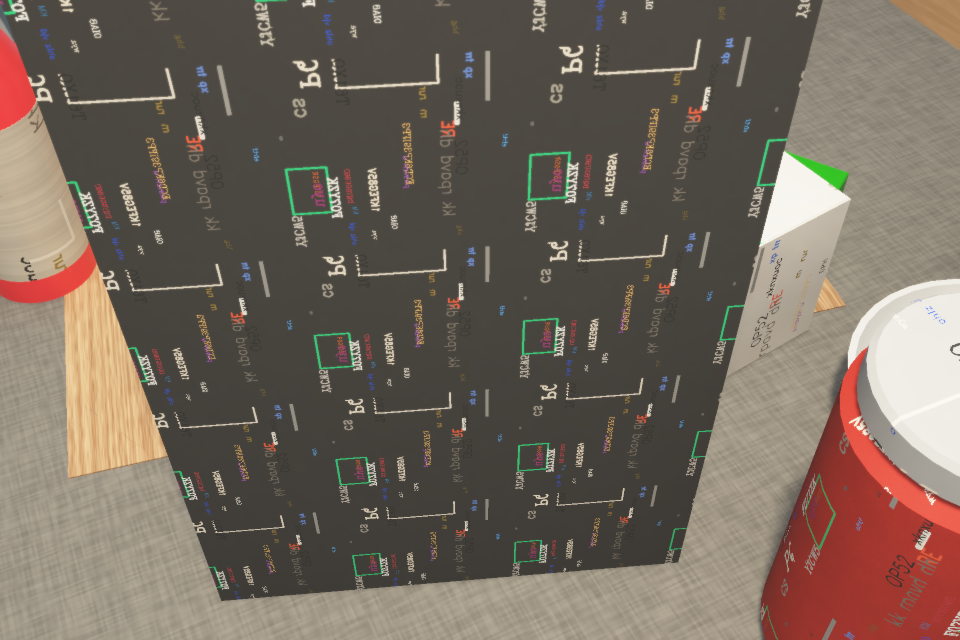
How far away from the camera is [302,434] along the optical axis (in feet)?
1.13

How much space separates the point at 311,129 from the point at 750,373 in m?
0.30

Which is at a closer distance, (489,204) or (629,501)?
(489,204)

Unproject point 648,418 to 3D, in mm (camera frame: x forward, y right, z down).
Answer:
(355, 56, 33)

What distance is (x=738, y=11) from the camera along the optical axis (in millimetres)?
244

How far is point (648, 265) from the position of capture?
302 millimetres

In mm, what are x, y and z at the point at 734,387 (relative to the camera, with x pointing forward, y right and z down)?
(490, 118, 31)

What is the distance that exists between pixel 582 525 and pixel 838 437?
11.6cm

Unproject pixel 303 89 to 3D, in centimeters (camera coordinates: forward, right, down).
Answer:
(24.9, -4.1, -5.4)

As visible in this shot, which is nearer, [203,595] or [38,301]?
[203,595]

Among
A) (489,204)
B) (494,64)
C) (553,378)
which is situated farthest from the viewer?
(553,378)

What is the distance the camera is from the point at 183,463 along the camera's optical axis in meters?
0.35

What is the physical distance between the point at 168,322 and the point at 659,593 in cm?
22.5

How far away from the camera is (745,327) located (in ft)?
1.55

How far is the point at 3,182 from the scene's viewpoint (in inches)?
18.67

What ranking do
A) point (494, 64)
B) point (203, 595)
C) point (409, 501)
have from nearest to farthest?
point (494, 64)
point (409, 501)
point (203, 595)

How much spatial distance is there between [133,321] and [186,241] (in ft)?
0.12

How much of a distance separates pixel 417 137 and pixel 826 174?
360 mm

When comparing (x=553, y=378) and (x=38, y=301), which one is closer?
(x=553, y=378)

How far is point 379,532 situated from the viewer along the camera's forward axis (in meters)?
0.39

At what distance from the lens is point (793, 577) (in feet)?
1.19

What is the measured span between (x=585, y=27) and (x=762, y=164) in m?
0.07

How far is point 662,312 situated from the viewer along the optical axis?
317mm
